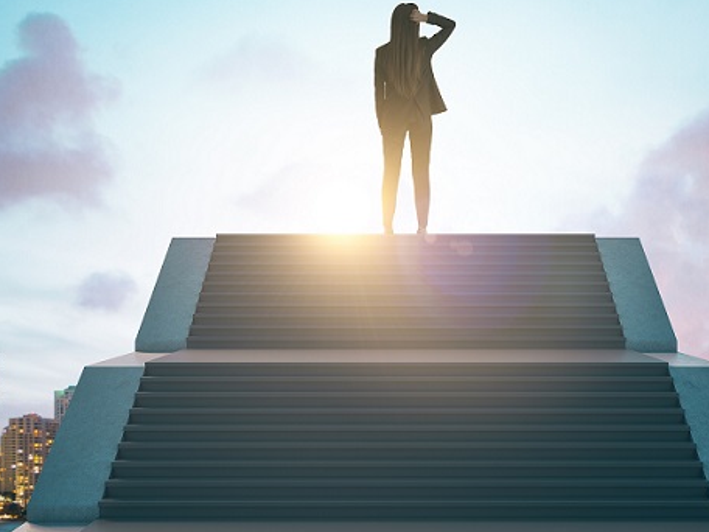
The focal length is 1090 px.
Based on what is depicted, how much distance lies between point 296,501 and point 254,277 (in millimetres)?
5419

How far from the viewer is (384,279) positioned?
13.8 metres

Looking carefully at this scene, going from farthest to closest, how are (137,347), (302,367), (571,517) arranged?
(137,347)
(302,367)
(571,517)

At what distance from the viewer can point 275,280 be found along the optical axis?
13.9m

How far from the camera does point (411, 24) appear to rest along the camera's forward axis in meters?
15.2

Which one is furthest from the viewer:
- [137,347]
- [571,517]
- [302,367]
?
[137,347]

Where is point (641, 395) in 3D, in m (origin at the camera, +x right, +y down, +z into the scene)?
(2.64, 1.20, 9.97)

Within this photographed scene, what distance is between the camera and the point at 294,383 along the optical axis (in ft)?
33.4

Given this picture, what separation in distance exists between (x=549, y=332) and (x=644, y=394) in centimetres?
261

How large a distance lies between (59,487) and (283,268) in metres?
5.58

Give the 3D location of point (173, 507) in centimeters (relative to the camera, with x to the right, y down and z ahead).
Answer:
(-146, 195, 895)

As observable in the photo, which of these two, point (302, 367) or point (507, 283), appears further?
point (507, 283)

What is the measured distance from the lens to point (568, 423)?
963 centimetres

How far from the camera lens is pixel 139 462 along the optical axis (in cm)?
932

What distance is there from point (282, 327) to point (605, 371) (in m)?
3.98

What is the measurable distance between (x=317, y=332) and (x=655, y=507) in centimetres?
488

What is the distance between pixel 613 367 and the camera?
1039 cm

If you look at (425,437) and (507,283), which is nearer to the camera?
(425,437)

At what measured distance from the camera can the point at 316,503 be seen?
8890mm

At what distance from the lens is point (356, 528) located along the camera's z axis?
8.51 meters

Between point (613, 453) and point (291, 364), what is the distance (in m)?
3.10

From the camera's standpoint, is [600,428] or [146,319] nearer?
[600,428]

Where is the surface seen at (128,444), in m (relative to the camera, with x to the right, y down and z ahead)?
(-1.94, 1.53, 9.52)
